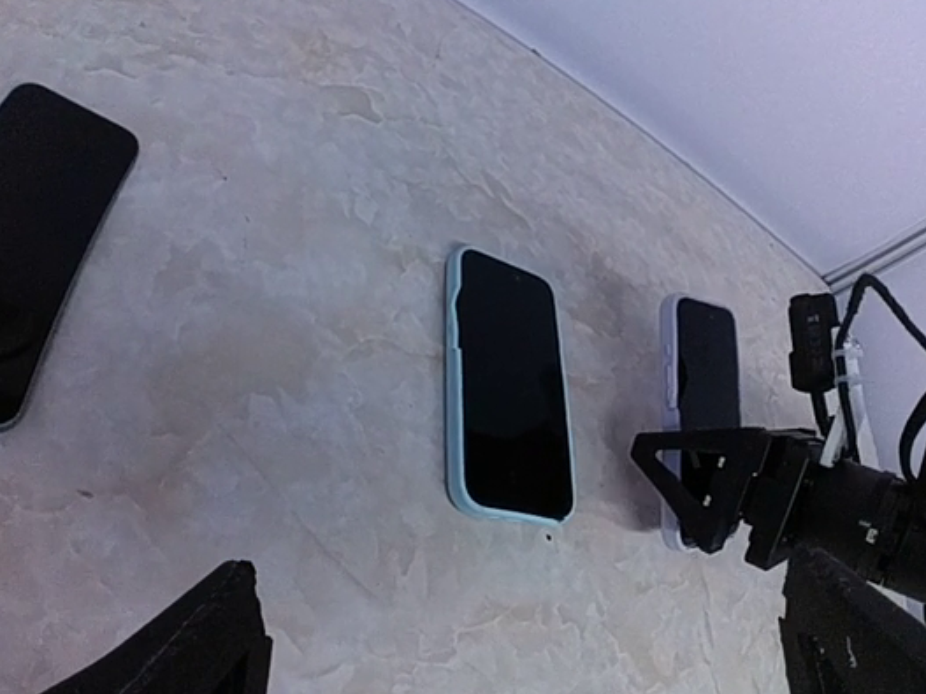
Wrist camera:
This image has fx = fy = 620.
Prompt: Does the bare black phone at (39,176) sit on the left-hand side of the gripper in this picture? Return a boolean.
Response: True

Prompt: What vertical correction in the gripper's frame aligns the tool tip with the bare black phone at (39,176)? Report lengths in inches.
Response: 1.6 inches up

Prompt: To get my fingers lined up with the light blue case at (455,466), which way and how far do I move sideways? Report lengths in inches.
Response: 1.1 inches to the left

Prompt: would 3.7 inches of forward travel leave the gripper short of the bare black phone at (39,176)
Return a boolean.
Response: True

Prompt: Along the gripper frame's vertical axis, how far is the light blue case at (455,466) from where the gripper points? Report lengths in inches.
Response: 4.3 inches down

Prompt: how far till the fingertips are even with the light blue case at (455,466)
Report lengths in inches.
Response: 6.0 inches

